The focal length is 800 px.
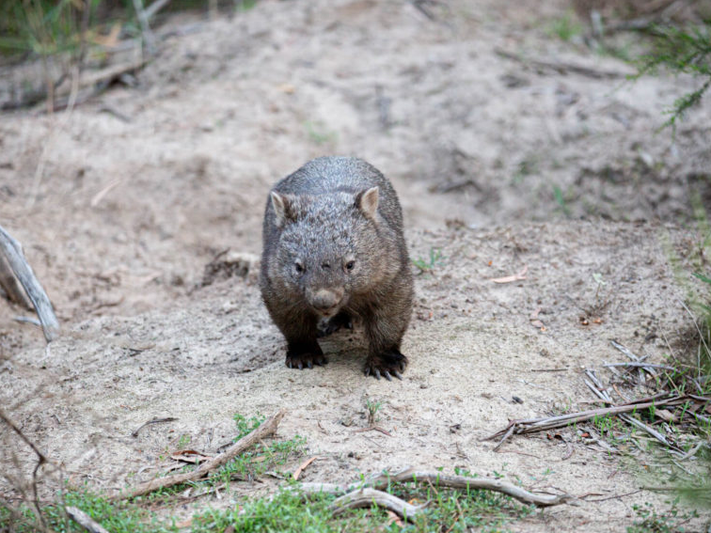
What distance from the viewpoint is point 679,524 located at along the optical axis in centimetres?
297

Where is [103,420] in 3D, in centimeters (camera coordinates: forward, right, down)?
(378, -119, 73)

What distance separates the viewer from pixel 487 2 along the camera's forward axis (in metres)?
8.75

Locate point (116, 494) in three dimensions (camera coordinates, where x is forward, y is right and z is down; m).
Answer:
(3.15, -0.95, 0.90)

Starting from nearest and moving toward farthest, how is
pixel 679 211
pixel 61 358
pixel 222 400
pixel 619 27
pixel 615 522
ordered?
1. pixel 615 522
2. pixel 222 400
3. pixel 61 358
4. pixel 679 211
5. pixel 619 27

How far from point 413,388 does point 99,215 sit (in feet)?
11.3

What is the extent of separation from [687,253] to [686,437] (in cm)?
163

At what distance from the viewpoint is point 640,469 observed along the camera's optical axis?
3.33m

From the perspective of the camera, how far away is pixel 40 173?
21.2ft

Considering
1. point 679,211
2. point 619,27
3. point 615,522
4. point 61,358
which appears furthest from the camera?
point 619,27

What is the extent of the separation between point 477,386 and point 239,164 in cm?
349

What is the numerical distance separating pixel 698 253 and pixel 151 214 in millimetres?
4058

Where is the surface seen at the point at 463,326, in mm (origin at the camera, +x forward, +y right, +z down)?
(4509, 610, 341)

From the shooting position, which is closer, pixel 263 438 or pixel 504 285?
pixel 263 438

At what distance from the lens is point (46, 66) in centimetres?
694

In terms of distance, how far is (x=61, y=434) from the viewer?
369cm

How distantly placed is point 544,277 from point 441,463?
6.49 ft

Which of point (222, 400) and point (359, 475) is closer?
point (359, 475)

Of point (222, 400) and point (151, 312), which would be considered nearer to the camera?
point (222, 400)

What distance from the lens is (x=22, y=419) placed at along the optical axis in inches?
153

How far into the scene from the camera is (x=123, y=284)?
5.77m

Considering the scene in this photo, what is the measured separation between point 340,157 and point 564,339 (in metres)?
1.81

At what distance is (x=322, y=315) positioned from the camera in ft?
13.1
